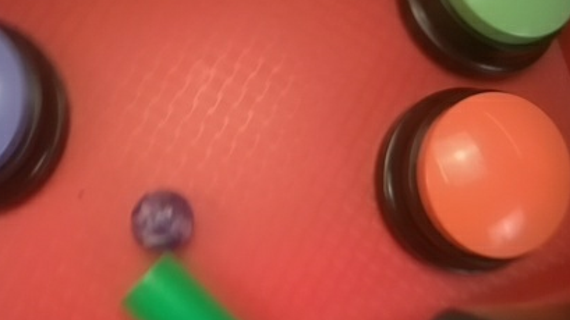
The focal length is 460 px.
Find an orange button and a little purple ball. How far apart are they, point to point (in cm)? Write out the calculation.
Orange button: at (492, 163), depth ≈ 19.0 cm
Little purple ball: at (162, 213), depth ≈ 18.6 cm
Difference across the image ≈ 13.9 cm
Depth difference = 19.0 - 18.6 = 0.4 cm
Total distance = √(difference across the image² + depth difference²) = √(13.9² + 0.4²) = 13.9 cm
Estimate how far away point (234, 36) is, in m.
0.217
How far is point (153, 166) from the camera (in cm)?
20.8
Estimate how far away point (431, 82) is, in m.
0.226
